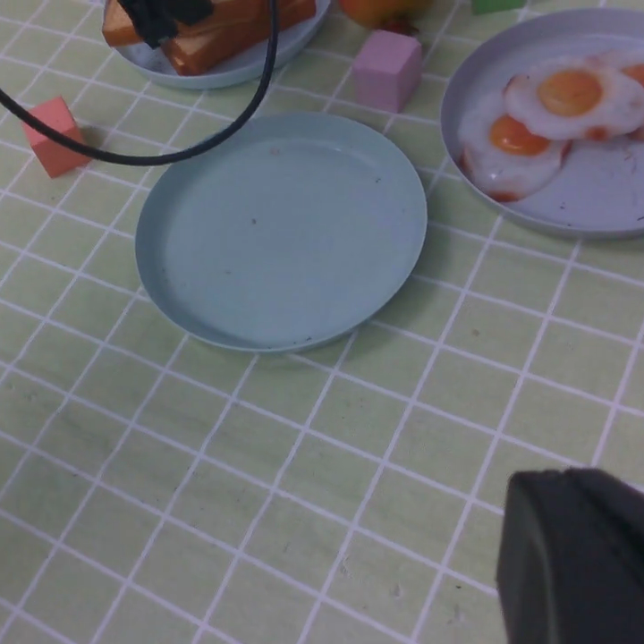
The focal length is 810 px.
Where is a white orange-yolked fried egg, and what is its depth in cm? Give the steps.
Position in the image: (512, 159)
Edges: (462, 121), (548, 183)
Apparent size = sqrt((548 - 462)^2 + (183 - 121)^2) = 106 px
True size: about 7.3 cm
Depth = focal length * true size / apparent size = 810 * 7.3 / 106 = 55.8 cm
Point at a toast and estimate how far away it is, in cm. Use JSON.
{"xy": [194, 52], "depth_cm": 59.2}
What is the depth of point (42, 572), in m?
0.450
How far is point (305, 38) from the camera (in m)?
0.606
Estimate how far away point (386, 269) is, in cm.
49.9
